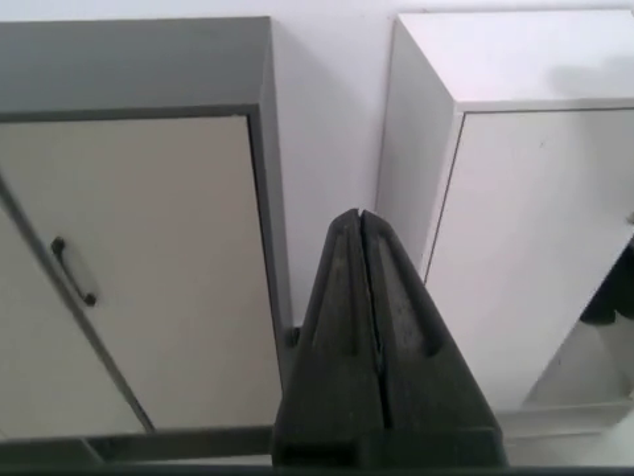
> How much distance separates the camera from the white cabinet at pixel (538, 66) in cm? Round it. Answer in a sentence.
Measured from the camera, the white cabinet at pixel (538, 66) is 46 cm away.
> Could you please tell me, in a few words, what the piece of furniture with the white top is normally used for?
Storing things inside
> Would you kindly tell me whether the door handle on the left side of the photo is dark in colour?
Yes, it is dark.
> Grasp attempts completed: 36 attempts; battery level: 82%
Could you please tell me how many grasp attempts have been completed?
36 grasp attempts have been completed.
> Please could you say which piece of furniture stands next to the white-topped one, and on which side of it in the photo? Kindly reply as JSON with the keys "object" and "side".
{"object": "grey cabinet with pale doors", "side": "left"}
> nearer the camera? pixel (127, 356) or pixel (460, 115)
Answer in a sentence.
Between pixel (127, 356) and pixel (460, 115), the one that comes first in depth is pixel (460, 115).
